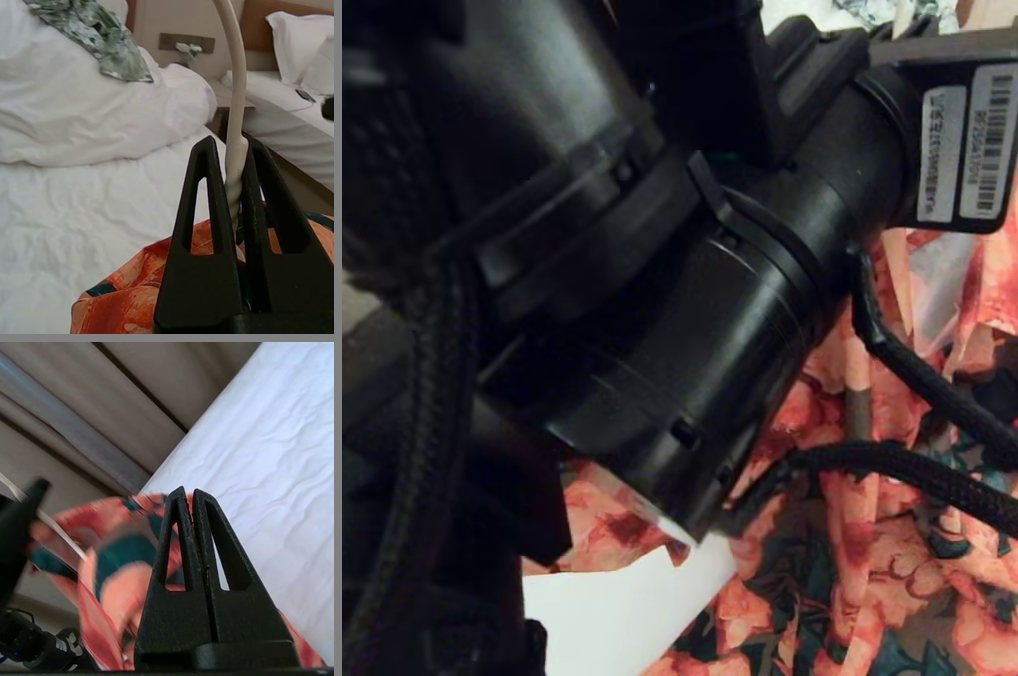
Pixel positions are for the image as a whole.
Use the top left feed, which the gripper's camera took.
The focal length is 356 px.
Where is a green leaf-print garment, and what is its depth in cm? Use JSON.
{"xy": [92, 28], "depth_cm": 92.0}
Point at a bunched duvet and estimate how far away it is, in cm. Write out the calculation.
Location: (11, 99)
Edges: (23, 161), (36, 17)
Span in the image = √((36 − 23)² + (161 − 17)²) = 145 px
Physical span ≈ 36.2 cm
Depth = focal length × physical span / span in the image = 356 × 36.2 / 145 = 88.9 cm
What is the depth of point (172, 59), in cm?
196.2
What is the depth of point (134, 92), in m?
0.965
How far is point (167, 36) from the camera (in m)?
1.884
